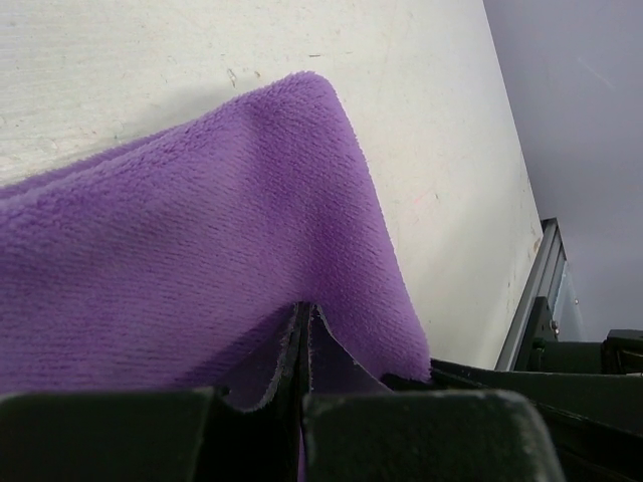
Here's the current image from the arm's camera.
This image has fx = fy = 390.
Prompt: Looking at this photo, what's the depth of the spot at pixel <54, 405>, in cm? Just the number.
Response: 3.2

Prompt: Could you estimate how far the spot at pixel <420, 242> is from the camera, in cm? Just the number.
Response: 26.4

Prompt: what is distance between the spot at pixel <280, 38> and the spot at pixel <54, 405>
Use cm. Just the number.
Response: 18.9

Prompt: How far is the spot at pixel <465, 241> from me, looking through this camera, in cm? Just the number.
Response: 32.6

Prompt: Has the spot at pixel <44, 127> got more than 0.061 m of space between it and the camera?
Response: yes

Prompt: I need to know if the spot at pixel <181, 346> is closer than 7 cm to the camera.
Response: no

